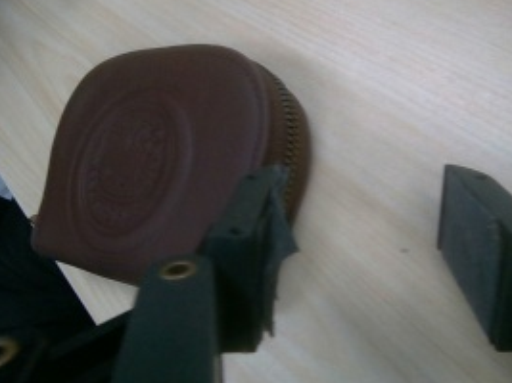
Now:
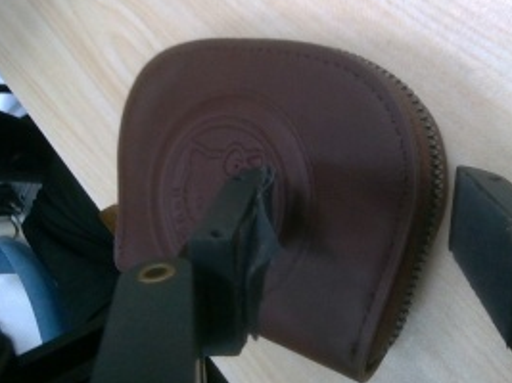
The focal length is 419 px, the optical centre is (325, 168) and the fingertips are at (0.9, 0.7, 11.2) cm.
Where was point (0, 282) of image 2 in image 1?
out of view
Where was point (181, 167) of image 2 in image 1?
[100, 148]
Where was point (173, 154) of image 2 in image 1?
[95, 139]
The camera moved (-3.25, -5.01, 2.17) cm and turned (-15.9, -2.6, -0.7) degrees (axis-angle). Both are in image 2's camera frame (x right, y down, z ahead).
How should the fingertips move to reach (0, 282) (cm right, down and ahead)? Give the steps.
Same point in image 1: out of view, so can't triangulate
Depth: about 21.2 cm
Right of the camera: about -16.6 cm
Down from the camera: about 5.9 cm
From the fingertips = (right, down, depth) - fingertips = (-16.6, 5.9, 21.2) - (0.9, 0.7, 11.2) = (-17.5, 5.2, 10.0) cm
Is that point where the fingertips would close? no
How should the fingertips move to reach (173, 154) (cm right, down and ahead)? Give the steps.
Same point in image 1: (95, 139)
Lens distortion: small
Corrected for the turn = (95, 139) rotated by (15.9, 2.6, 0.7) degrees = (107, 16)
Disparity in y = 16 - 154 = -138 px
Pixels from centre = 16 - 168 = -152 px
Depth = (focal length * move down - pixels from centre * move ahead) / disparity = (419 * (-5.01) - (-152) * 2.17) / (-138) = (-2099.19 - (-329.84)) / (-138) = -1769.35 / (-138) = 12.8 cm
Right of the camera = (x - centre x) * depth / focal length = (173 - 325) * 12.8 / 419 = -4.6 cm
Down from the camera = (y - centre y) * depth / focal length = (154 - 168) * 12.8 / 419 = -0.4 cm
From the fingertips = (right, down, depth) - fingertips = (-4.6, -0.4, 12.8) - (0.9, 0.7, 11.2) = (-5.5, -1.1, 1.6) cm
Is that point where the fingertips would close? no
